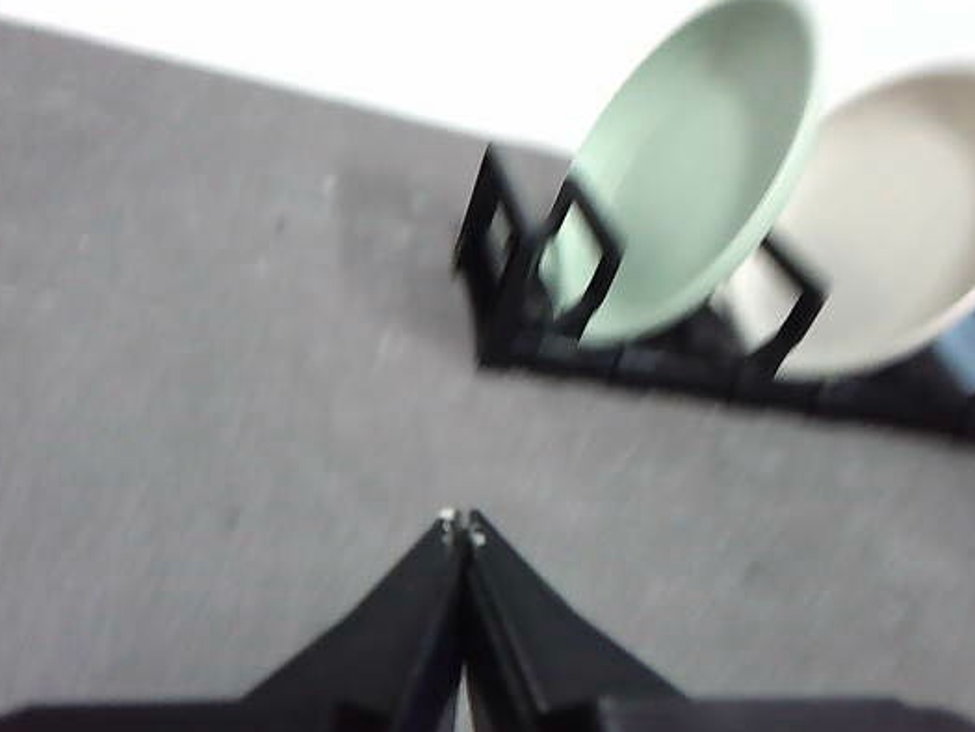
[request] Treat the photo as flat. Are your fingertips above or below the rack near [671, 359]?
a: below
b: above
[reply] a
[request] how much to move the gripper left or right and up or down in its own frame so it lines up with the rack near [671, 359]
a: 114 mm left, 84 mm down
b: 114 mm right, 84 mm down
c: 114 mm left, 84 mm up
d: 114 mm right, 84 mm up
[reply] b
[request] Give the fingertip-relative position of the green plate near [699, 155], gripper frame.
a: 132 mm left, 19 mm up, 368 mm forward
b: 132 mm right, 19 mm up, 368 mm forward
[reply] b
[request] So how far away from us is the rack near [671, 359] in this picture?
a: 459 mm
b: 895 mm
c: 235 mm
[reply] a
